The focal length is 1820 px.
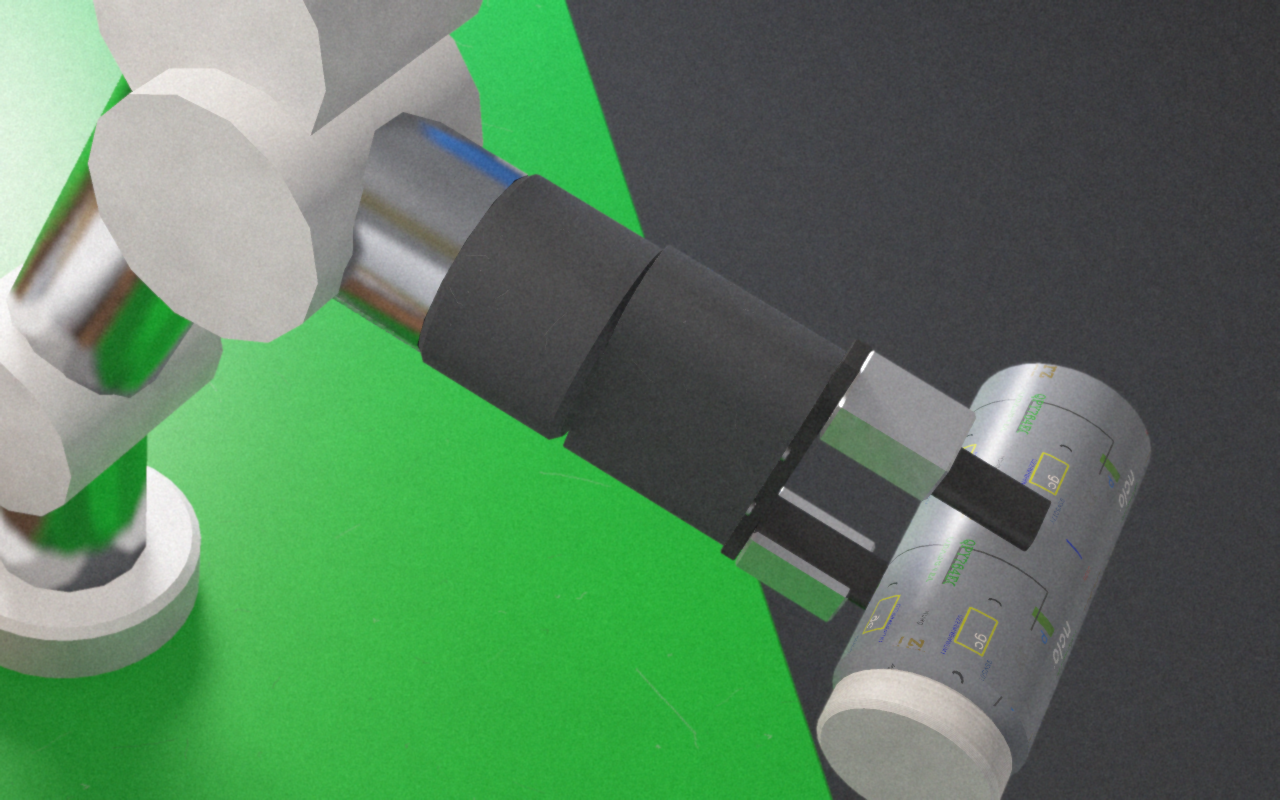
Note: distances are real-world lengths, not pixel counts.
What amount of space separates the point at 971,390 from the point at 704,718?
134.5cm

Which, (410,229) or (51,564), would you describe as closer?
(410,229)

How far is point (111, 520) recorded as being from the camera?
2.571 ft

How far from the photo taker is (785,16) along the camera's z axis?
267.8 centimetres

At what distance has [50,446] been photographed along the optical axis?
0.704 metres

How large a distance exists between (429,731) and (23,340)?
25.9cm

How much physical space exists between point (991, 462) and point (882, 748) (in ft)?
0.330

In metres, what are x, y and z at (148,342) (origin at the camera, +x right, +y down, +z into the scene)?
(-0.186, -0.022, 0.689)

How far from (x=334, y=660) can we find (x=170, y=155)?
0.357 meters

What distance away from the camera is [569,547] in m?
0.925

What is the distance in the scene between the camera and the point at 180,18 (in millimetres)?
540

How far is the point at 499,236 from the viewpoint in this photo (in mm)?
552

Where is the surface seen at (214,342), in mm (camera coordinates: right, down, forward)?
(-180, -24, 768)

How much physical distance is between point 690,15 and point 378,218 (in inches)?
84.20

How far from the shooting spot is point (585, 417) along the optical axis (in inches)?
23.05

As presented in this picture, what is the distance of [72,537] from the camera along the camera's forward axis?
778 millimetres

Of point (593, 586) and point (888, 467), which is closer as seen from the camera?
point (888, 467)

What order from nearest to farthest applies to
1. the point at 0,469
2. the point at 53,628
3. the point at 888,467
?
the point at 888,467
the point at 0,469
the point at 53,628

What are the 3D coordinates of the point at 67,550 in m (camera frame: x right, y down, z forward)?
(-0.247, 0.065, 0.783)

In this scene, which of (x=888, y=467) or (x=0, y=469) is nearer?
(x=888, y=467)

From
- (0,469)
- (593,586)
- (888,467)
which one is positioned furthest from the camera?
(593,586)

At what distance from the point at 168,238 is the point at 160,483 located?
1.020ft

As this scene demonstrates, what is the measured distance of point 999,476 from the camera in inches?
21.56
